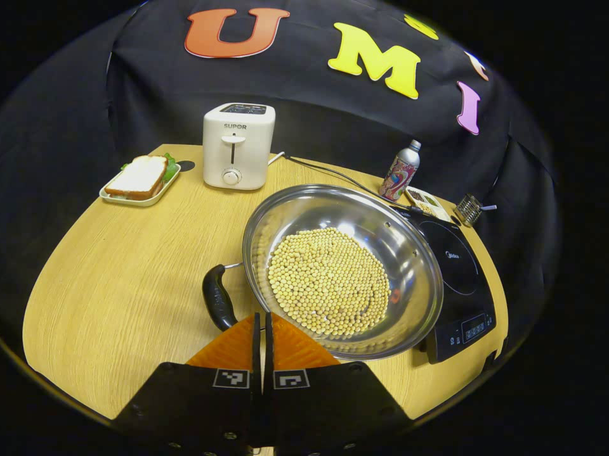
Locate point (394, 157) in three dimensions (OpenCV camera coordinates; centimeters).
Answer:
(33.2, -28.4, 64.3)

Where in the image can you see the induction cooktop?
(454, 278)

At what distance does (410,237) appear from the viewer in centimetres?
28.5

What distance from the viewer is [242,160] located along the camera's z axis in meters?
0.30

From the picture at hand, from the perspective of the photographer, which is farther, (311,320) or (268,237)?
(268,237)

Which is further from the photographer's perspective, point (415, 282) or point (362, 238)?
point (362, 238)

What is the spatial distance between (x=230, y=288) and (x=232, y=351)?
0.14m

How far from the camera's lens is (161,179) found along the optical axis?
0.28m

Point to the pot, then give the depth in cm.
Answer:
(340, 269), 26.8 cm

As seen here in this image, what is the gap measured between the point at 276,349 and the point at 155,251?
0.22 metres

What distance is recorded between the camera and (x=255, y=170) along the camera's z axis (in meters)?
0.32

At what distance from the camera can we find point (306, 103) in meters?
0.48

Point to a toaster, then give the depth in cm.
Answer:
(237,147), 28.0 cm

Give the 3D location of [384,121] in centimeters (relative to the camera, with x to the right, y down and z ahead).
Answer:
(27.6, -38.7, 54.4)

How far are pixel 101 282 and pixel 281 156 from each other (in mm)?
511

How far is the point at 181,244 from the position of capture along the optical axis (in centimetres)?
23.3

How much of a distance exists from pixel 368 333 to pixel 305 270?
12.2 centimetres

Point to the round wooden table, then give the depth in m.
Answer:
[118, 278], 0.162 m

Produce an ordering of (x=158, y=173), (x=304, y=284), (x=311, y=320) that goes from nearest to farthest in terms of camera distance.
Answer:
(x=311, y=320) < (x=304, y=284) < (x=158, y=173)

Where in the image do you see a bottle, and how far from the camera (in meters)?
[400,170], 0.424 meters

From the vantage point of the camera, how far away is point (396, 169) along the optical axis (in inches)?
16.99

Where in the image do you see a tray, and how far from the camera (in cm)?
(146,202), 24.7 cm

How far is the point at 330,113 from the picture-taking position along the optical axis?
51.1 centimetres
